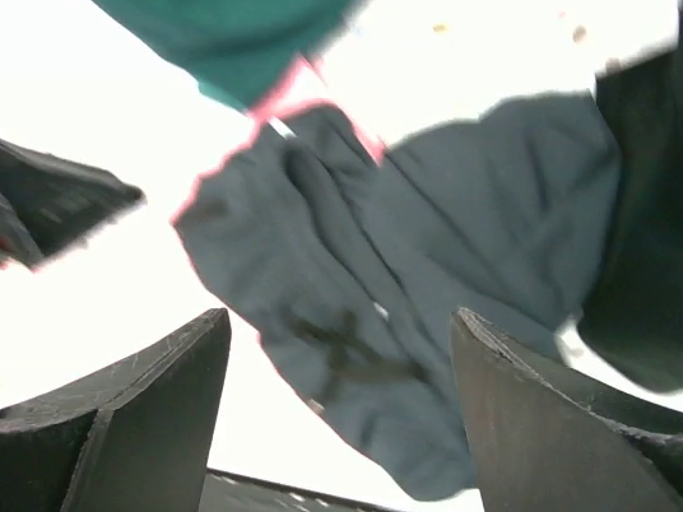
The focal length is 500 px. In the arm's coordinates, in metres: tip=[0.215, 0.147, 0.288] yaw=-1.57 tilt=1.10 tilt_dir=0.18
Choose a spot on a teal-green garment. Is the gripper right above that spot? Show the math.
Teal-green garment: pixel (227, 12)
Where the gripper would land: (441, 338)
Offset right in the picture ≈ -0.129 m
Offset up in the picture ≈ 0.226 m
Picture right, in the arm's axes = (cos(yaw), sin(yaw)) = (cos(-1.57), sin(-1.57)) = (0.001, -1.000)
Picture up, in the arm's axes = (-sin(yaw), cos(yaw)) = (1.000, 0.001)
Move = offset right × picture right + offset up × picture up = -0.129 × (0.001, -1.000) + 0.226 × (1.000, 0.001) = (0.226, 0.129) m
Goal = tip + move = (0.215, 0.147) + (0.226, 0.129) = (0.441, 0.276) m
Distance to move = √(0.226² + 0.129²) = 0.260 m
Lined up (within 0.02 m)? 0.260 ≥ 0.02, so no
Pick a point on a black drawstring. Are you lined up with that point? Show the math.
Black drawstring: pixel (370, 368)
Where the gripper would land: (441, 338)
Offset right in the picture ≈ -0.049 m
Offset up in the picture ≈ -0.020 m
Picture right, in the arm's axes = (cos(yaw), sin(yaw)) = (cos(-1.57), sin(-1.57)) = (0.001, -1.000)
Picture up, in the arm's axes = (-sin(yaw), cos(yaw)) = (1.000, 0.001)
Move = offset right × picture right + offset up × picture up = -0.049 × (0.001, -1.000) + (-0.020) × (1.000, 0.001) = (-0.020, 0.049) m
Goal = tip + move = (0.215, 0.147) + (-0.020, 0.049) = (0.195, 0.196) m
Distance to move = √((-0.020)² + 0.049²) = 0.053 m
Lined up (within 0.02 m)? 0.053 ≥ 0.02, so no
